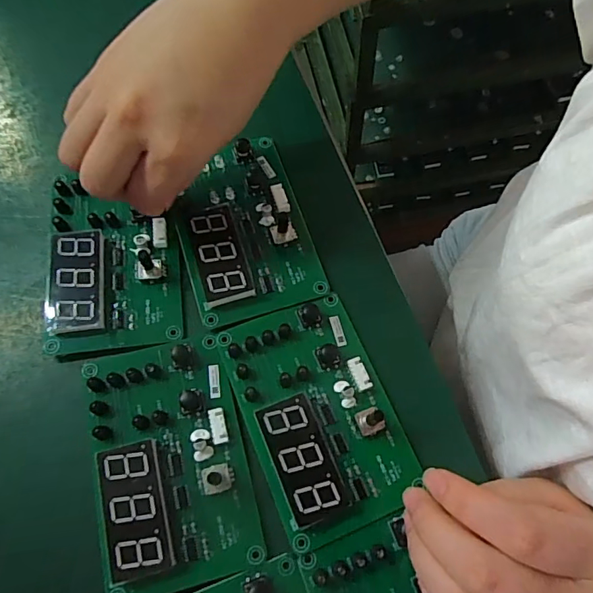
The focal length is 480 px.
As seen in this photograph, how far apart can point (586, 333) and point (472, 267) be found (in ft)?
0.69

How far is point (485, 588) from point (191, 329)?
187mm

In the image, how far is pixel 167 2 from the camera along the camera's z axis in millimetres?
227

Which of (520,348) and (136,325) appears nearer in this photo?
(520,348)

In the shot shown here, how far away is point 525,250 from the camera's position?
8.68 inches

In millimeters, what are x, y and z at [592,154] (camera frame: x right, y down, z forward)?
(123, -59, 200)

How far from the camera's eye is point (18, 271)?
0.958 feet

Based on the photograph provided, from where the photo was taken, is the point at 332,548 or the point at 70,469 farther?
the point at 70,469

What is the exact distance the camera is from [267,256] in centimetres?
28.9

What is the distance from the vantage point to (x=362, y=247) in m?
0.33

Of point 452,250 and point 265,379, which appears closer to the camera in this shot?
point 265,379

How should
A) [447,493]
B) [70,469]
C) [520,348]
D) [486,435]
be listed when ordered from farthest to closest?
[70,469], [486,435], [520,348], [447,493]

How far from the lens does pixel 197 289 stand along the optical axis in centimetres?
27.9

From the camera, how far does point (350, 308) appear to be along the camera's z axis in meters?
0.32

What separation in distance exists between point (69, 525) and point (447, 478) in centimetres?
63.2

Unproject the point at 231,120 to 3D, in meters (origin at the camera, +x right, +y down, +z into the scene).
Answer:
(-0.032, -0.086, 0.235)

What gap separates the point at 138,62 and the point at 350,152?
0.52m

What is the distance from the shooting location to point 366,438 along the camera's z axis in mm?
254

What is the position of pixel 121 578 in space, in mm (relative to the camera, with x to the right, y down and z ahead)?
(-80, 129, 220)

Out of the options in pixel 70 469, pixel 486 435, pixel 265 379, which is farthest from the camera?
pixel 70 469

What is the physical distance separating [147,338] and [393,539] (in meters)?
0.17

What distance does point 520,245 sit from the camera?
0.739 feet

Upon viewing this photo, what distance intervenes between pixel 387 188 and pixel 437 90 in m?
0.24
